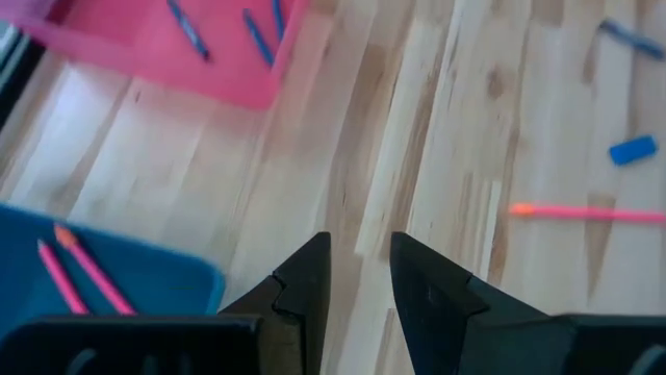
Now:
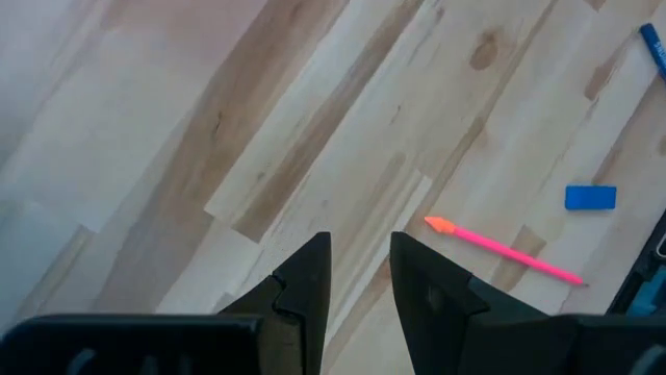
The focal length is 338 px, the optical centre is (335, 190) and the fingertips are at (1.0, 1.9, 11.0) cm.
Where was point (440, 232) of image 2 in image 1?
[524, 216]
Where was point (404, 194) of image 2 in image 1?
[484, 198]
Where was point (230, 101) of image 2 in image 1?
[347, 175]
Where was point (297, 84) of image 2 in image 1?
[383, 152]
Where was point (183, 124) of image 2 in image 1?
[324, 198]
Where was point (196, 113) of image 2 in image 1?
[329, 189]
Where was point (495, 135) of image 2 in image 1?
[531, 136]
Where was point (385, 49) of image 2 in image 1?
[429, 110]
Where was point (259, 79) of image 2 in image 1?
[359, 156]
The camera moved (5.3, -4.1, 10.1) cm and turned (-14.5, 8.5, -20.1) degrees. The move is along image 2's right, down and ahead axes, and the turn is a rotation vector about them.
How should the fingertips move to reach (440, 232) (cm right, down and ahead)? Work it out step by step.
Match in image 1: (524, 216)
Lens distortion: small
Without the rotation = (524, 216) rotated by (14.5, -8.5, 20.1) degrees = (458, 183)
Disparity in y = 183 - 232 = -49 px
Pixels from centre = 183 - 190 = -7 px
Depth = (focal length × move down - pixels from centre × move ahead) / disparity = (338 × (-4.1) - (-7) × 10.1) / (-49) = (-1385.8 - (-70.7)) / (-49) = -1315.1 / (-49) = 26.8 cm
Right of the camera = (x - centre x) × depth / focal length = (440 - 335) × 26.8 / 338 = 8.3 cm
Down from the camera = (y - centre y) × depth / focal length = (232 - 190) × 26.8 / 338 = 3.3 cm
From the fingertips = (right, down, depth) - fingertips = (8.3, 3.3, 26.8) - (1.0, 1.9, 11.0) = (7.3, 1.4, 15.8) cm
Between the fingers? no
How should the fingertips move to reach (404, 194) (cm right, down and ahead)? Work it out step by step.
Match in image 1: (484, 198)
Lens distortion: small
Without the rotation = (484, 198) rotated by (14.5, -8.5, 20.1) degrees = (432, 155)
Disparity in y = 155 - 194 = -39 px
Pixels from centre = 155 - 190 = -35 px
Depth = (focal length × move down - pixels from centre × move ahead) / disparity = (338 × (-4.1) - (-35) × 10.1) / (-39) = (-1385.8 - (-353.5)) / (-39) = -1032.3 / (-39) = 26.5 cm
Right of the camera = (x - centre x) × depth / focal length = (404 - 335) × 26.5 / 338 = 5.4 cm
Down from the camera = (y - centre y) × depth / focal length = (194 - 190) × 26.5 / 338 = 0.3 cm
From the fingertips = (right, down, depth) - fingertips = (5.4, 0.3, 26.5) - (1.0, 1.9, 11.0) = (4.4, -1.6, 15.5) cm
Between the fingers? no
